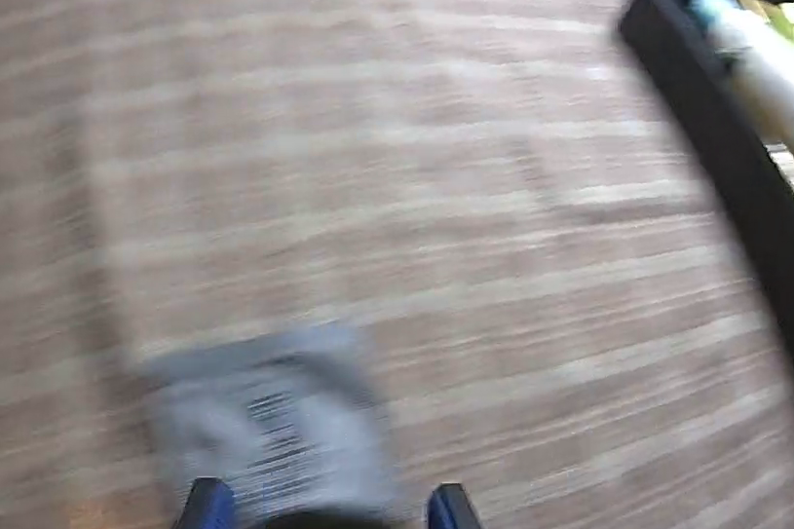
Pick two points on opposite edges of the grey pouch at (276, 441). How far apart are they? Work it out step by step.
Real span ≈ 8.2 cm
Endpoints: (162, 468), (388, 415)
Span in pixels = sqrt((388 - 162)^2 + (468 - 415)^2) = 232 px
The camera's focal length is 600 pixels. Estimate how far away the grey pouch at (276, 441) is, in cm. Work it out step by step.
Depth = focal length * real span / span in pixels = 600 * 8.2 / 232 = 21.2 cm
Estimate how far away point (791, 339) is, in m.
0.257
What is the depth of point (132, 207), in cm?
22.9
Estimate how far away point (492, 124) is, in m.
0.274
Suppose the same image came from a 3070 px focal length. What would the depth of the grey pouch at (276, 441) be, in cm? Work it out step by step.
Depth = focal length * real span / span in pixels = 3070 * 8.2 / 232 = 108.5 cm
